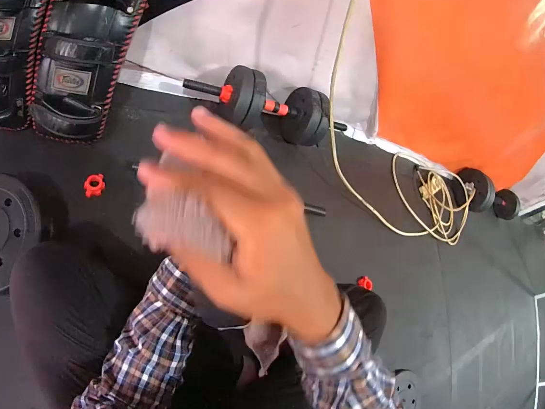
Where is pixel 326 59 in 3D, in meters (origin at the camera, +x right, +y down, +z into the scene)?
(0.151, -0.393, 0.726)

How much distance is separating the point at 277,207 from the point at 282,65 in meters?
0.684

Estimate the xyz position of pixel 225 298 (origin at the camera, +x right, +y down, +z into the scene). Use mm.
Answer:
(-28, 57, 174)

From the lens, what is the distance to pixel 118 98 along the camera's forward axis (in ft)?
2.153

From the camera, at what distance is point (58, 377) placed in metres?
0.255

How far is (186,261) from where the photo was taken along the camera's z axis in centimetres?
16.4

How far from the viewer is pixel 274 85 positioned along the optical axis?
32.30 inches

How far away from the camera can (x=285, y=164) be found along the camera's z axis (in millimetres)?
925

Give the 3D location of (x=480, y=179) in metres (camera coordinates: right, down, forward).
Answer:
(1.151, -0.149, 1.335)

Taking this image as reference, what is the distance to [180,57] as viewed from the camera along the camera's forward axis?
67.6 centimetres

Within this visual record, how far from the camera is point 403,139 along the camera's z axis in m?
1.202

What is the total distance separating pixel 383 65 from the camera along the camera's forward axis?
0.760 m

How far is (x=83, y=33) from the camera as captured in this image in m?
0.389

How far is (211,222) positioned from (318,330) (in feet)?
0.366

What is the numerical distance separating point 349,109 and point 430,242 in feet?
2.135
